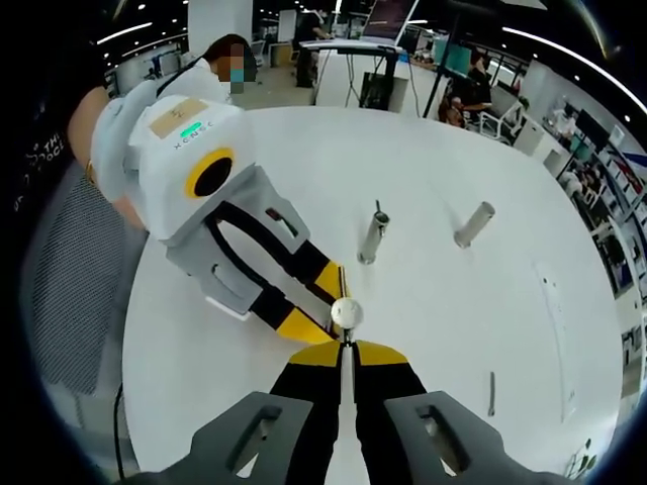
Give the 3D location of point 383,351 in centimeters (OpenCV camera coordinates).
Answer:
(2.2, 5.0, 9.2)

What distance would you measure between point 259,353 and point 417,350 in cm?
13.9

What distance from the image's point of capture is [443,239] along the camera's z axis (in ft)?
0.789

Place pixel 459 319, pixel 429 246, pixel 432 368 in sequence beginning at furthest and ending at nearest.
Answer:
pixel 429 246 > pixel 459 319 > pixel 432 368

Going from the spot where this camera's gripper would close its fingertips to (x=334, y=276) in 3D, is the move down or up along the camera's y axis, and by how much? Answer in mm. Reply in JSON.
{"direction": "up", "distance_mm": 41}

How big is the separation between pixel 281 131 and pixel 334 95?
1722mm

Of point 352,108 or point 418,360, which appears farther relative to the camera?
point 352,108

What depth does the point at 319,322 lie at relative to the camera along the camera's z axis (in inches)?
6.96

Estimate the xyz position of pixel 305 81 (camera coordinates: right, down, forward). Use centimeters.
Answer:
(-50.5, -260.2, 260.8)

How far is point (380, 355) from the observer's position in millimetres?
89

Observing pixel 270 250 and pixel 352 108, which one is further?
pixel 352 108

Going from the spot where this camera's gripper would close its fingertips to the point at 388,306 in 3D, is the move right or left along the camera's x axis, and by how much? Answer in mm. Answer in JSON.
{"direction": "right", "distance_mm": 43}

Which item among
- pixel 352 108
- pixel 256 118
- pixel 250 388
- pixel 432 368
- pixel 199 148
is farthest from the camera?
pixel 352 108

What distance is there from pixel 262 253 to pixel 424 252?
175mm

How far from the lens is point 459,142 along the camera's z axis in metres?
0.415

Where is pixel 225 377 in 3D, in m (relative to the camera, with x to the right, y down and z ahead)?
(-0.096, 0.112, 0.139)

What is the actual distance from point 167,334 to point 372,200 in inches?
11.11

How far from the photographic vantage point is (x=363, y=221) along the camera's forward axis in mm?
243

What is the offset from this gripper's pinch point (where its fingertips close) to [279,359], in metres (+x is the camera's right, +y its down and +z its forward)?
(-0.052, 0.032, 0.030)

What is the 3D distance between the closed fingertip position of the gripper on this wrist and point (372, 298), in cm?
7.5

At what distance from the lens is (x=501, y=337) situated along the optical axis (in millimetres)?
174

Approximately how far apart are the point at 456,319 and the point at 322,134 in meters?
0.352

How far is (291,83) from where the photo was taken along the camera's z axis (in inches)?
110.64

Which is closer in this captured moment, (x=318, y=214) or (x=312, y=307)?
(x=312, y=307)

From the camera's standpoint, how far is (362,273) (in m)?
0.207

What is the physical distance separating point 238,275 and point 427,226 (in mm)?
219

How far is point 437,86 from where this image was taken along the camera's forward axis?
1.202m
